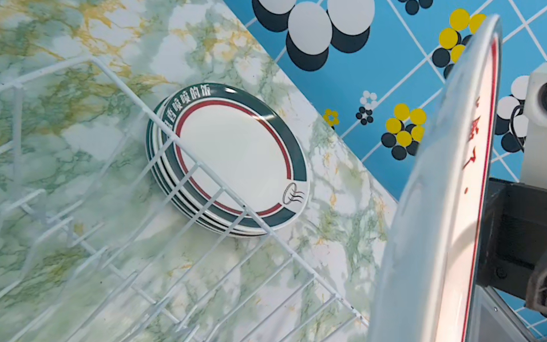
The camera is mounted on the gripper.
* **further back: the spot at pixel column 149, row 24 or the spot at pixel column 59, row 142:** spot at pixel column 149, row 24
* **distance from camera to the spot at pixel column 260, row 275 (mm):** 435
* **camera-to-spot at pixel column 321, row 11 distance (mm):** 623
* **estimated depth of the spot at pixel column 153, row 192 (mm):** 420
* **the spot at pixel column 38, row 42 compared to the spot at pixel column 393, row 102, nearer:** spot at pixel column 38, row 42
